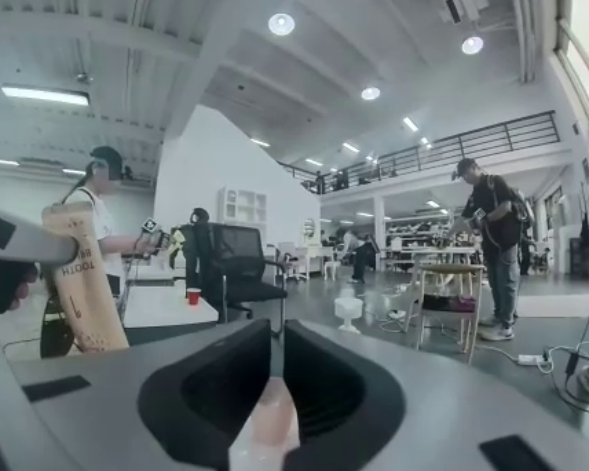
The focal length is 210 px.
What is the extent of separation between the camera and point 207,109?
3.59 metres

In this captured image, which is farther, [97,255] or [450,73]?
[450,73]

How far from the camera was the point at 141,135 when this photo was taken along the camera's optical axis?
258.0 cm

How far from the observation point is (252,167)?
14.004 ft

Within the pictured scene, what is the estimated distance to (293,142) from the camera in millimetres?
7888

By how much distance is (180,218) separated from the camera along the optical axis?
3.20 m

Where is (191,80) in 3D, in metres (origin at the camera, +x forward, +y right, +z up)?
(1.546, -0.979, 1.483)

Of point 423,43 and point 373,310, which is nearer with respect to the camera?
point 373,310

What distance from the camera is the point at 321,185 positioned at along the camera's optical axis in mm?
7139

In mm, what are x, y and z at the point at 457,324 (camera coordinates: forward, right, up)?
(1722, 1618, -904)

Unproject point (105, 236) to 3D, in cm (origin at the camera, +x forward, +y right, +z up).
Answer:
(81.0, -94.2, -2.2)

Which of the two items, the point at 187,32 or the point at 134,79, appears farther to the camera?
the point at 134,79

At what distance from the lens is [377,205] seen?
18.738 feet

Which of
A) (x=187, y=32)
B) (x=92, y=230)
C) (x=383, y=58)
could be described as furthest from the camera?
(x=383, y=58)

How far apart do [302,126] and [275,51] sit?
10.982 ft

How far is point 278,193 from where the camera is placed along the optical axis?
467.5 cm

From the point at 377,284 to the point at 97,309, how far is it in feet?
14.66

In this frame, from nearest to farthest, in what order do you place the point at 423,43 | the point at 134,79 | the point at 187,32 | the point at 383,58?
the point at 187,32 → the point at 134,79 → the point at 423,43 → the point at 383,58

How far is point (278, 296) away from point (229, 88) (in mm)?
6508

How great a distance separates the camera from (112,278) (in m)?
0.82

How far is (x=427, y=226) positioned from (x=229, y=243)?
5214mm

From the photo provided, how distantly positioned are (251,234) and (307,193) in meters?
3.56

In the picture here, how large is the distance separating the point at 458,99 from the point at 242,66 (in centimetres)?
602.3
